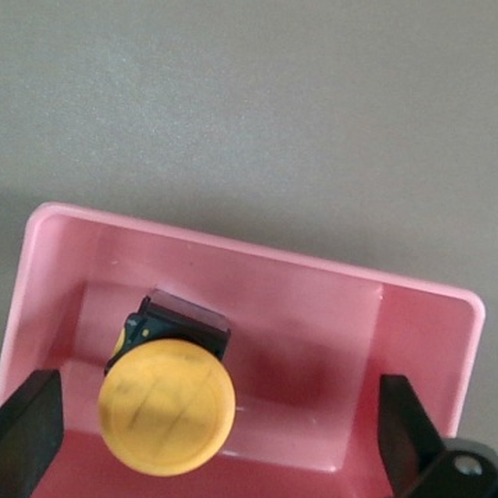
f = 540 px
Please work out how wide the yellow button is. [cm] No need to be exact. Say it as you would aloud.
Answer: Four centimetres.
